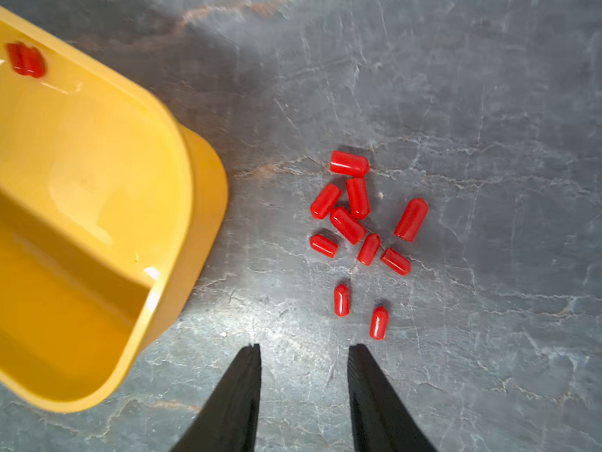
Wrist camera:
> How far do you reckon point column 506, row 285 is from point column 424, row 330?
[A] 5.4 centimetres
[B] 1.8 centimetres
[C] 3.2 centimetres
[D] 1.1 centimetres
[A]
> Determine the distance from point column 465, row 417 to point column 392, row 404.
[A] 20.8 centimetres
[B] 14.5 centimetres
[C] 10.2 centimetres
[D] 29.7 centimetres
[B]
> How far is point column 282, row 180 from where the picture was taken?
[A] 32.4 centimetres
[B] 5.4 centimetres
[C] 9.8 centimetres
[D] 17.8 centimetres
[D]
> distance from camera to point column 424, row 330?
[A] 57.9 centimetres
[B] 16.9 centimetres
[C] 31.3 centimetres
[B]
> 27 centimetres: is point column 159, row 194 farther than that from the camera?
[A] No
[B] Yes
[A]
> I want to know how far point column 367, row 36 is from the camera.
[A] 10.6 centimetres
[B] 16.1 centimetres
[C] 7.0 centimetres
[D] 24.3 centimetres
[B]
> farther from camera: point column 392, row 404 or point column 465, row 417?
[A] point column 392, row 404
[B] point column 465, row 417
[B]
